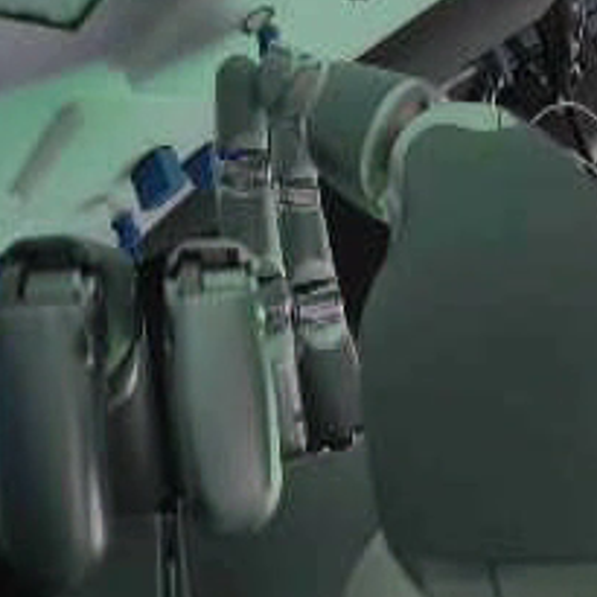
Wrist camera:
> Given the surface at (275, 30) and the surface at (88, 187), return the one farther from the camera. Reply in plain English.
Probably the surface at (88, 187).
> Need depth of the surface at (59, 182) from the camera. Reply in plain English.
Depth: 14.8 cm.
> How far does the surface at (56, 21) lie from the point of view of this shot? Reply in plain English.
I'd say 5.5 cm.
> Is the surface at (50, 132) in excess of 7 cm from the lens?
yes
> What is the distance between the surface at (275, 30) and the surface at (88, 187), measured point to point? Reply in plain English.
Somewhere around 11.0 cm.
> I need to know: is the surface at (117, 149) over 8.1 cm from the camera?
yes
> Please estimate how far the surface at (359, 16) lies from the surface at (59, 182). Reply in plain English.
Best guess: 14.7 cm.
